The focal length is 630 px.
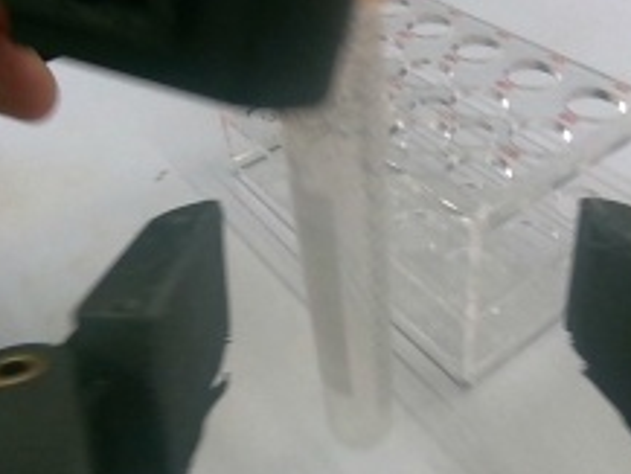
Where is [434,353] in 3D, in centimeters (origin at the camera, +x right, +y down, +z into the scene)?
(4.0, 3.9, 21.0)

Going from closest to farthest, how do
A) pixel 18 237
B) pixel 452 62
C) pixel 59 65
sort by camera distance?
pixel 452 62 < pixel 18 237 < pixel 59 65

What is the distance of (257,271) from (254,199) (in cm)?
4.5

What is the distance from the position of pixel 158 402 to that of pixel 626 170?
0.248 metres

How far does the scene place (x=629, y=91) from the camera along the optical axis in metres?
0.184

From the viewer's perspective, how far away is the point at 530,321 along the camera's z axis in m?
0.212

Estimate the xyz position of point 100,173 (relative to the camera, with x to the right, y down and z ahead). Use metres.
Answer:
(-0.102, -0.030, 0.309)

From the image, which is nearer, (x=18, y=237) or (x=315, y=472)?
(x=315, y=472)

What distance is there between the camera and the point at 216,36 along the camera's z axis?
7.5cm

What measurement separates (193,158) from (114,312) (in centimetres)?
24.2

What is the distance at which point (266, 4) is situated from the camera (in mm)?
72

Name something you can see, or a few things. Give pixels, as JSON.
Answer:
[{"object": "tube", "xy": [341, 266]}]

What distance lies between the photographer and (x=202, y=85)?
0.079 m

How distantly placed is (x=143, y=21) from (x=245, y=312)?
6.58 inches

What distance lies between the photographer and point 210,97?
7.9 centimetres

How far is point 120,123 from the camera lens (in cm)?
33.8

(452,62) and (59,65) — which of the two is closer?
(452,62)

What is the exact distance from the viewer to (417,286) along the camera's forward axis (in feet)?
0.752
